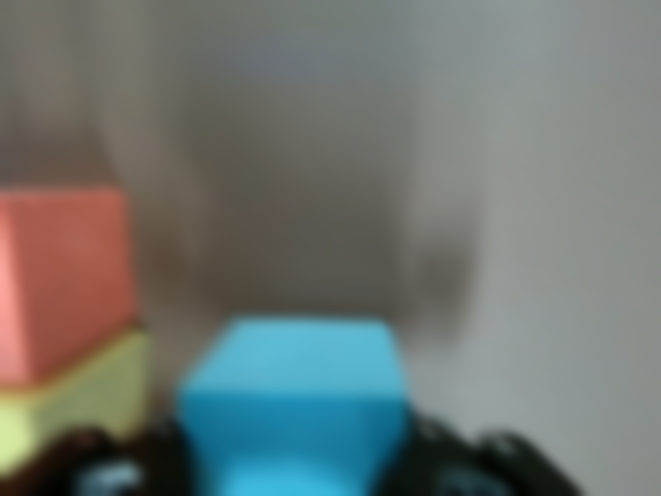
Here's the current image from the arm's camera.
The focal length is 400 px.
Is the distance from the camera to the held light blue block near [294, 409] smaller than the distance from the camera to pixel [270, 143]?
yes
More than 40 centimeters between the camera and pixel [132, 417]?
no
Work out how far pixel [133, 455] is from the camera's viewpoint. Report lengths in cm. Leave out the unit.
10.9
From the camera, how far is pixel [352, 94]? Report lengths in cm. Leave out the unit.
15.2
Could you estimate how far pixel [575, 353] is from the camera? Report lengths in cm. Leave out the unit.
15.8
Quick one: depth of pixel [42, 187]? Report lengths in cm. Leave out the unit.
17.6
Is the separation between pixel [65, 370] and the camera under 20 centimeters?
yes
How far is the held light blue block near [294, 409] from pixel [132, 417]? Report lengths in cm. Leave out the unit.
10.8
